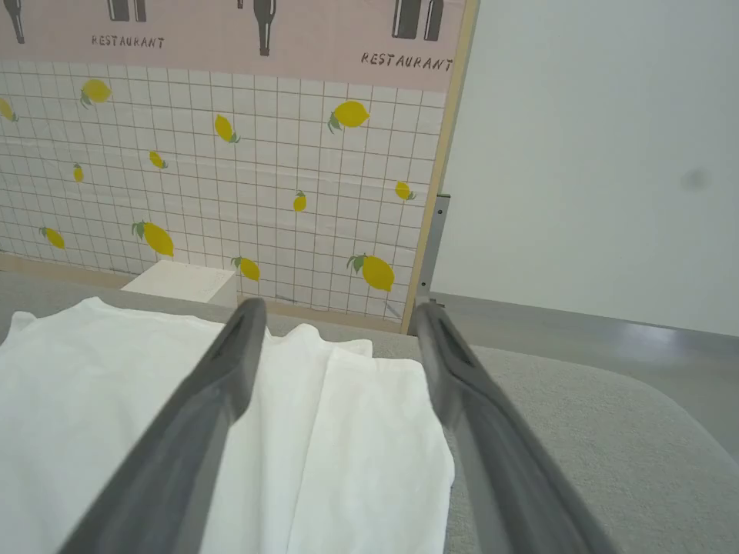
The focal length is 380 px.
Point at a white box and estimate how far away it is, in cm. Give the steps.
Position in the image: (179, 280)
Opposite edges: (141, 274), (236, 289)
Size in pixels = √((236 − 141)² + (289 − 274)²) = 96 px
True size ≈ 24.5 cm
Distance from the camera = focal length × true size ÷ size in pixels = 380 × 24.5 ÷ 96 = 97.0 cm
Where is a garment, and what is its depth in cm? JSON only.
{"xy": [26, 416], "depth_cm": 29.9}
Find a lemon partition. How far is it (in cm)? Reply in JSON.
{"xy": [218, 177], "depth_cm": 90.8}
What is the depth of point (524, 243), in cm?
99.9
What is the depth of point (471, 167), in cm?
94.0
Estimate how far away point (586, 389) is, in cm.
39.8
